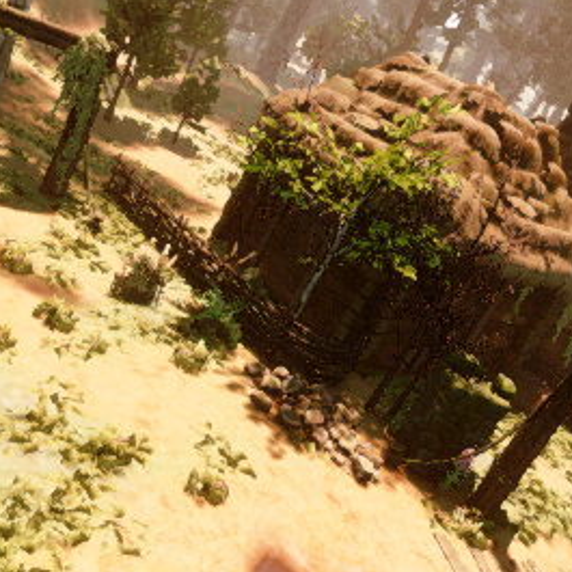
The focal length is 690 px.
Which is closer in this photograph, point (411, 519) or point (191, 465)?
point (191, 465)

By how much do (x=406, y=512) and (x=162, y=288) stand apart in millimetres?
6392

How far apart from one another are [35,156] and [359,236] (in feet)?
28.0

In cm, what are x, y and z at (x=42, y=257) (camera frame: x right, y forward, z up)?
(-456, 1275, 54)

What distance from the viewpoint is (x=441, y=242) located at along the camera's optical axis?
12.6m

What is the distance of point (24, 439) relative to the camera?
802cm

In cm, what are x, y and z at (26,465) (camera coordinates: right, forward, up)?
(-291, 773, -200)

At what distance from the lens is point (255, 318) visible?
13.4 metres

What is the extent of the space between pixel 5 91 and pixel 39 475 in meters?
16.8

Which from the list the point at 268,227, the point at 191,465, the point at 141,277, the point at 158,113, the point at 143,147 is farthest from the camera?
the point at 158,113

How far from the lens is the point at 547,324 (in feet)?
62.8

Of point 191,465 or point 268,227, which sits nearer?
point 191,465

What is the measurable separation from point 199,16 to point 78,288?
23.8m

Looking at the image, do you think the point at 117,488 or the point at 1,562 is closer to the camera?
the point at 1,562

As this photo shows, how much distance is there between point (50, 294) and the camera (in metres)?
11.6

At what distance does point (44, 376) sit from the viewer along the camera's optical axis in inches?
369

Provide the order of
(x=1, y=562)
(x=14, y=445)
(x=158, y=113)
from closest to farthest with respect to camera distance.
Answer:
(x=1, y=562) < (x=14, y=445) < (x=158, y=113)

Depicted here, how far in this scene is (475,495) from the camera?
1213 centimetres

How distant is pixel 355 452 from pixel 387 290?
4.06 m

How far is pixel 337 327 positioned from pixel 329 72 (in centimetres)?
3245

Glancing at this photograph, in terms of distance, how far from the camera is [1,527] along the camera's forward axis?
22.0 ft

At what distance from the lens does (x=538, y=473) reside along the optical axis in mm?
14694

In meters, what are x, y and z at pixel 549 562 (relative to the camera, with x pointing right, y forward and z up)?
(4.37, 11.74, -4.59)
